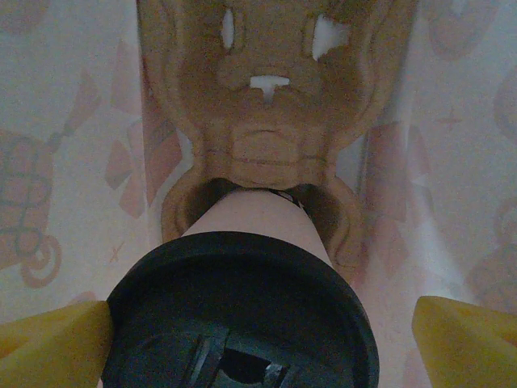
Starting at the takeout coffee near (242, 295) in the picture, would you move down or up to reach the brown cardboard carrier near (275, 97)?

up

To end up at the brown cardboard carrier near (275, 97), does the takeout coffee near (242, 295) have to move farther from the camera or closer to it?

farther

